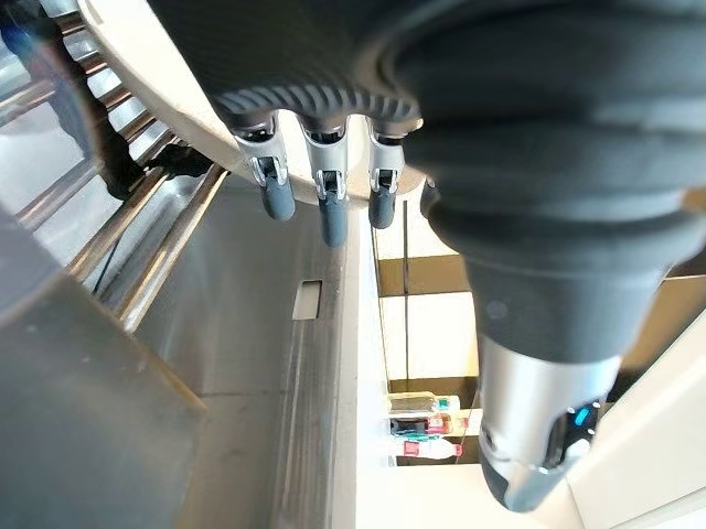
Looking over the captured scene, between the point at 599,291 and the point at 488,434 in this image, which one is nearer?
the point at 599,291

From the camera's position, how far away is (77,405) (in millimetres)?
130

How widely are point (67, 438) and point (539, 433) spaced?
15.3 cm

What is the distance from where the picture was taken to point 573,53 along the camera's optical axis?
4.3 cm

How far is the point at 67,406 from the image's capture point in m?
0.13

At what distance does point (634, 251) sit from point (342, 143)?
11.8 cm

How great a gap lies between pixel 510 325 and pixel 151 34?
0.24 m

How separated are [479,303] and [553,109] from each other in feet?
0.11

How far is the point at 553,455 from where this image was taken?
0.232 ft

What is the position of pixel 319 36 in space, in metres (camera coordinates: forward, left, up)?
(0.062, 0.007, 0.045)

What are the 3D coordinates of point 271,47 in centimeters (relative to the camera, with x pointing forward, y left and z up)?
(6.8, 1.7, 4.7)

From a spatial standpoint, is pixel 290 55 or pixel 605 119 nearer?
pixel 605 119

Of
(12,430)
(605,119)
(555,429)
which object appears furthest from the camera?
(12,430)

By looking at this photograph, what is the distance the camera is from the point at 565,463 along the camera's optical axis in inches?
2.84

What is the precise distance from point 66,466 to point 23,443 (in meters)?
0.02

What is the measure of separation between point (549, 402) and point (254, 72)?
9.2cm

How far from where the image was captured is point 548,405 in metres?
0.07

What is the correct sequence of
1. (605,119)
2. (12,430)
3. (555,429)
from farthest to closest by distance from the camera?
1. (12,430)
2. (555,429)
3. (605,119)

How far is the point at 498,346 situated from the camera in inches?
2.63

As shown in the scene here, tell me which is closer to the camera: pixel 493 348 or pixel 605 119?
pixel 605 119

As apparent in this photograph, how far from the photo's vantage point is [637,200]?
0.05 m

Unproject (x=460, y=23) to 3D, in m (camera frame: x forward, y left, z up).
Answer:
(0.047, -0.014, 0.036)

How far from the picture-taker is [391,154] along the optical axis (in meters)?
0.14
